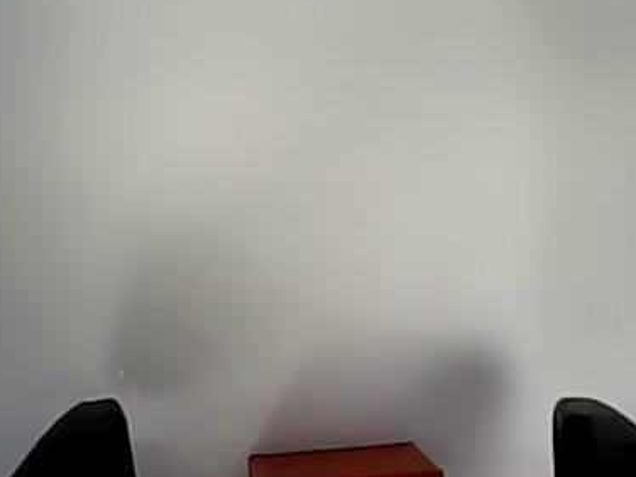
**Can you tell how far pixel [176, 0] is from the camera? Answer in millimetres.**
approx. 129 millimetres

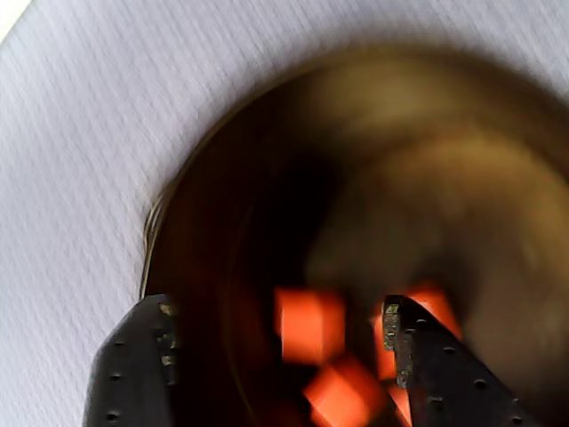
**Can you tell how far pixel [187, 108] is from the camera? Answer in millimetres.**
approx. 224 millimetres

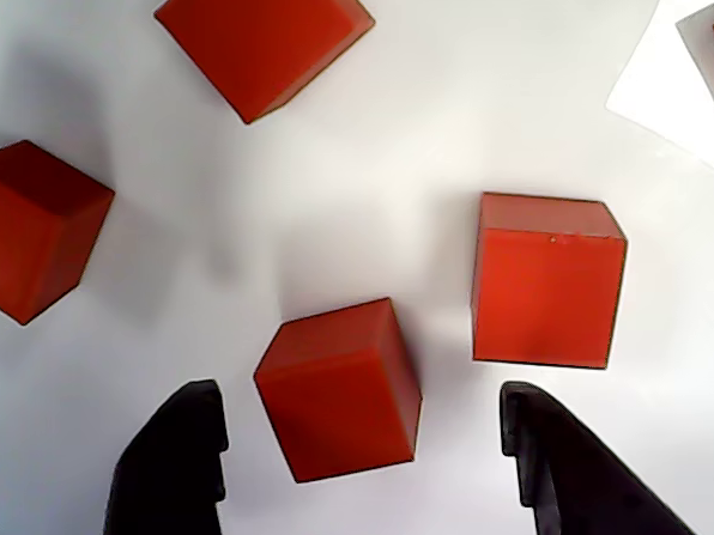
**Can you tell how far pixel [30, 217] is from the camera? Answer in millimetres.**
approx. 96 millimetres

